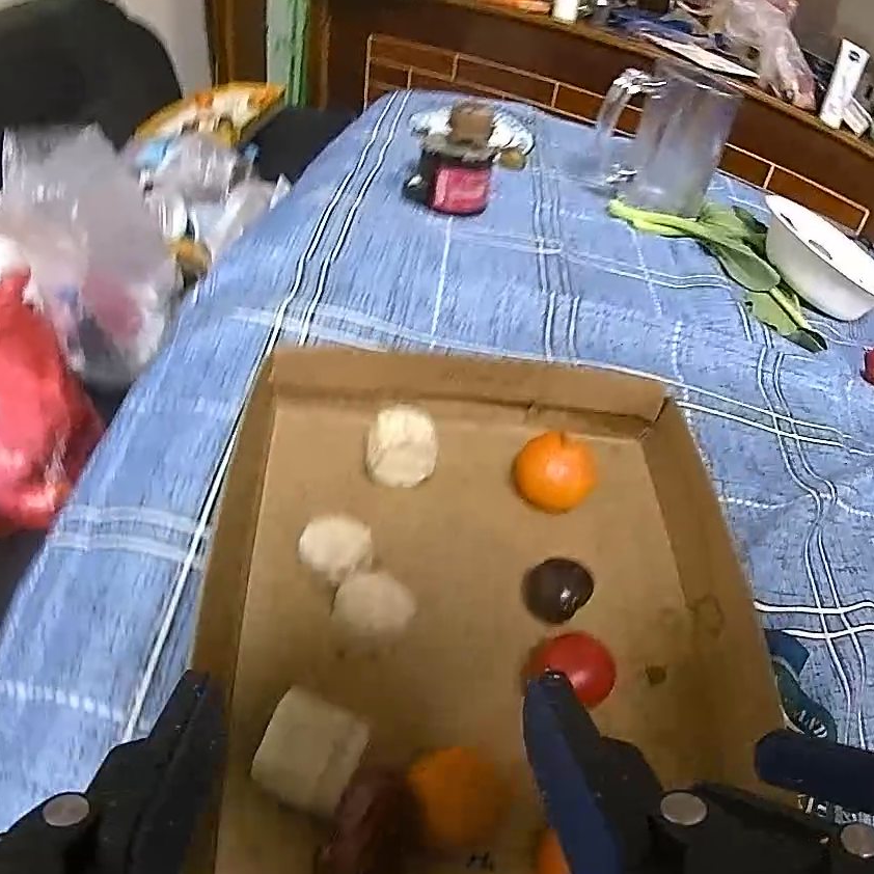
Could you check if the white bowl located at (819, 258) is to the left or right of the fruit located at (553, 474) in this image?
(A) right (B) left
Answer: A
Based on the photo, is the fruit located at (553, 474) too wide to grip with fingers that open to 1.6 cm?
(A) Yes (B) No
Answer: A
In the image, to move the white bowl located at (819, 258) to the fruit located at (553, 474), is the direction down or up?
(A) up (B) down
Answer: B
